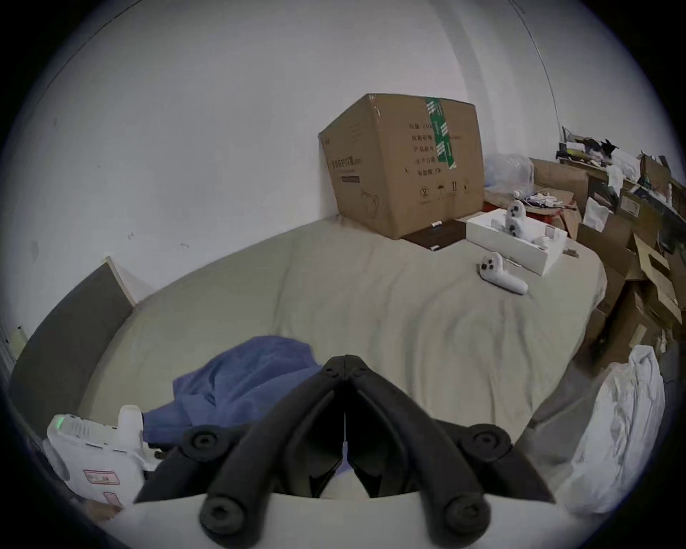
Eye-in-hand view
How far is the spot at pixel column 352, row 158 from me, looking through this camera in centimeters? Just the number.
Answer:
72.8
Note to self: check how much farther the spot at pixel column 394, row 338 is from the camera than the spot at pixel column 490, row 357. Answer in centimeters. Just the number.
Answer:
8.9
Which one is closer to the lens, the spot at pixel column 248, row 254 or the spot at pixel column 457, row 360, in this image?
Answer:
spot at pixel column 457, row 360
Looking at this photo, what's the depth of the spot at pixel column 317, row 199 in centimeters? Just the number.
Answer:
111.1
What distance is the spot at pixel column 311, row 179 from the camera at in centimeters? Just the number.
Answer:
105.4
